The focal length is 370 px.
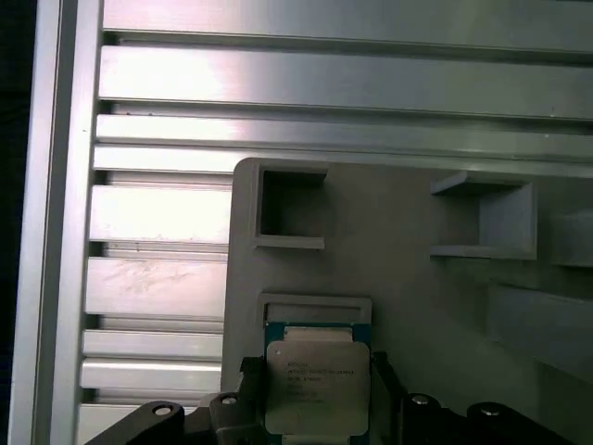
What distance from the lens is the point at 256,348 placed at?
0.630ft

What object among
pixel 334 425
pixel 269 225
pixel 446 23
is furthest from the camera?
pixel 446 23

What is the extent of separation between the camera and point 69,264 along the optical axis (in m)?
0.201

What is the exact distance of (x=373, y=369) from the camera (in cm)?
14.5

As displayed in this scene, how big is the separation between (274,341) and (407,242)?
9.2 cm

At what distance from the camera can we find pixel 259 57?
208 millimetres

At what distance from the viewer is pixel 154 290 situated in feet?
0.662

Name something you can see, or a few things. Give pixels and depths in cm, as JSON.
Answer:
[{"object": "slatted metal tabletop", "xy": [157, 218], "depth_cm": 20.4}, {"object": "low grey holder", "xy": [314, 310], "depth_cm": 18.4}, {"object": "cpu", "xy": [317, 393], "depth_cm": 14.9}, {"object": "grey fixture plate", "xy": [398, 269], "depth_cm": 19.8}]

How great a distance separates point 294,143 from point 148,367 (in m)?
0.148

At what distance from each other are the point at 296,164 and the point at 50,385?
18.0 centimetres

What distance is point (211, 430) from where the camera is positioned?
0.099m

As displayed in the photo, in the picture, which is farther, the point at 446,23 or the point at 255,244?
the point at 446,23

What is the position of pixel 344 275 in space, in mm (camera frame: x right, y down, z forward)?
(26, 26, 197)

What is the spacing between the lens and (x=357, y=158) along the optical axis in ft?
0.683

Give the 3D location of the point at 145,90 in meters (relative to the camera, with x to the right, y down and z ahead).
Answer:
(-0.085, -0.077, 0.206)

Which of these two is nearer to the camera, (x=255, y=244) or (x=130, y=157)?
(x=255, y=244)

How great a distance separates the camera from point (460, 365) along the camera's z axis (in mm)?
196

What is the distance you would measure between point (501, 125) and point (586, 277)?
96mm
